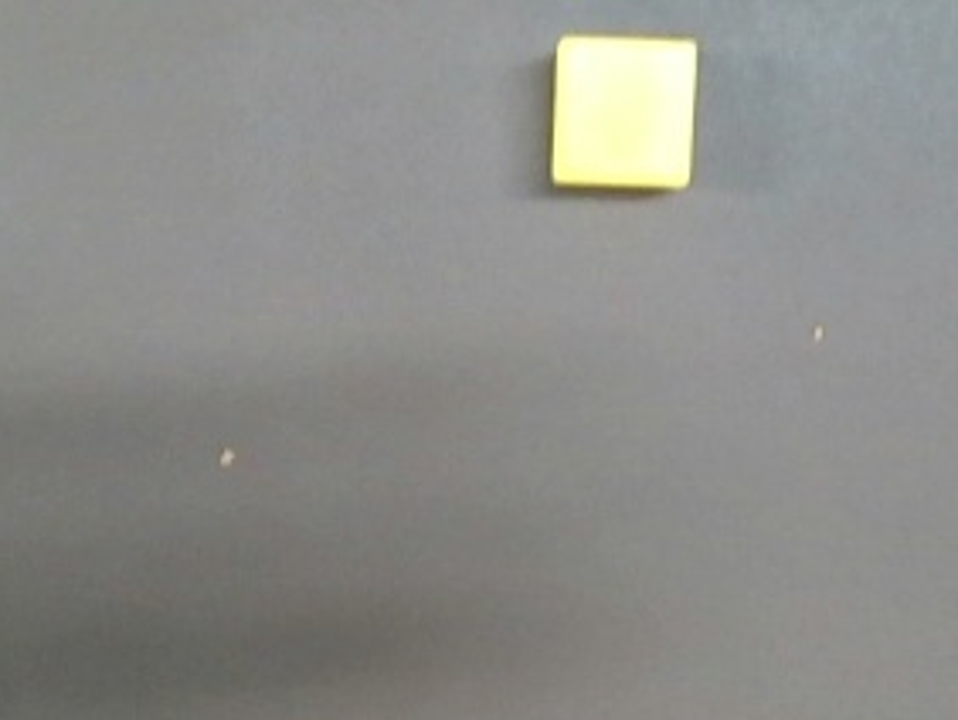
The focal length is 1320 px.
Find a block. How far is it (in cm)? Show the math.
Position in the image: (630, 113)
Opposite edges: (623, 35), (623, 191)
Size in pixels = 191 - 35 = 156 px
True size ~ 5.5 cm
Depth = focal length * true size / size in pixels = 1320 * 5.5 / 156 = 46.5 cm
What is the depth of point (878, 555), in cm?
55.4
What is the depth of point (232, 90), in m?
0.504
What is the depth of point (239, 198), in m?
0.515
